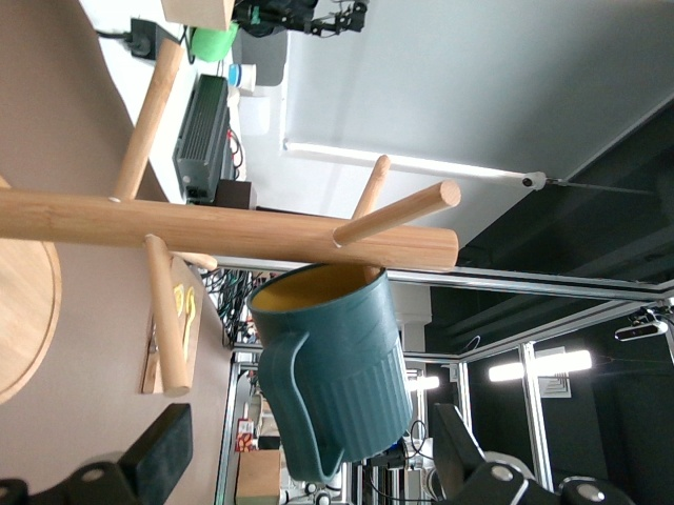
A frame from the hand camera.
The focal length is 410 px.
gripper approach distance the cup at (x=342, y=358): 4.5 cm
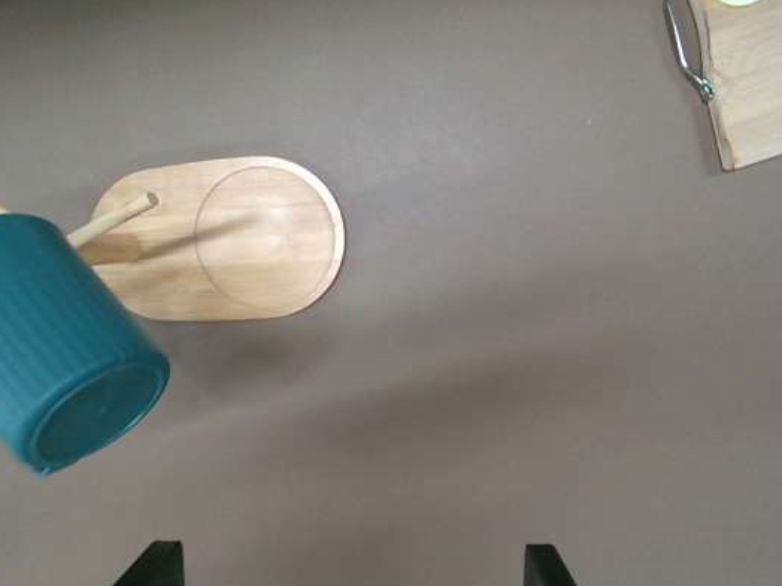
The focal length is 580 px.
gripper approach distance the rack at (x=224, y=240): 33.6 cm
